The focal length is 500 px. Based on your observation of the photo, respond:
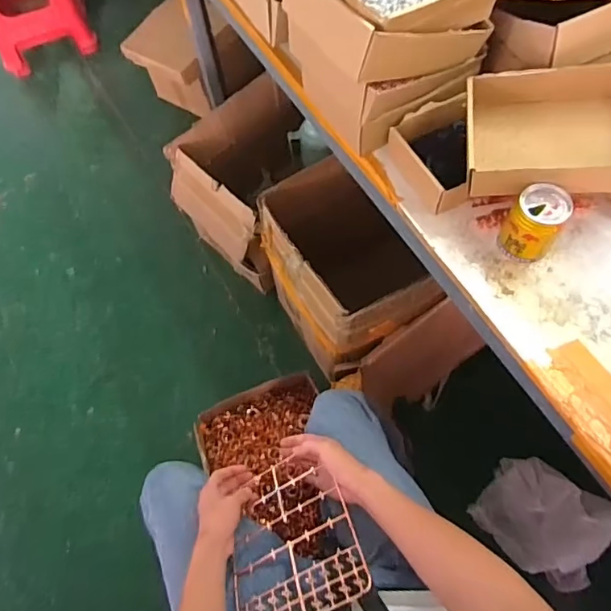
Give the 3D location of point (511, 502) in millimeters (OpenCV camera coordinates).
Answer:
(426, 409, 1074)

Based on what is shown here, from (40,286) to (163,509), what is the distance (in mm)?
960

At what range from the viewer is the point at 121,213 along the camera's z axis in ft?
4.861

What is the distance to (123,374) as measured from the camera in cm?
129.8

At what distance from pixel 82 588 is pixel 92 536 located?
105 millimetres

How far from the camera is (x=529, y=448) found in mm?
1096

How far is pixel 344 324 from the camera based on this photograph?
910 millimetres

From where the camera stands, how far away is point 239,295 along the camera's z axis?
1.410 metres

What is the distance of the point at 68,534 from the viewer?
1.167 m

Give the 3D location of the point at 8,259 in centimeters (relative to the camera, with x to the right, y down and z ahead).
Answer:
(-88.6, -13.7, 145.8)

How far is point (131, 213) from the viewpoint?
4.848 ft

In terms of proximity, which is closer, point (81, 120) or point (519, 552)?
point (519, 552)

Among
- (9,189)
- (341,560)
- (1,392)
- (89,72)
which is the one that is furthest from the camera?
(89,72)

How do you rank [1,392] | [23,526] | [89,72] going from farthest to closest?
1. [89,72]
2. [1,392]
3. [23,526]

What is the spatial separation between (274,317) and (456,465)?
582mm

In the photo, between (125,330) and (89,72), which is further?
(89,72)

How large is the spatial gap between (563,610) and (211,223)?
3.673 feet

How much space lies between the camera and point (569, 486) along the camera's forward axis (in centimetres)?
104.4

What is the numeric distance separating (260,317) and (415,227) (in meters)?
0.745

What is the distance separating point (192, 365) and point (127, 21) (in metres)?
1.371

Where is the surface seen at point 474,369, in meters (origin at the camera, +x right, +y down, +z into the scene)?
(0.387, 0.145, 1.176)

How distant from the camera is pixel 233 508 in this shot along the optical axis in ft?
2.209

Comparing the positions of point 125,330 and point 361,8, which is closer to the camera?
point 361,8
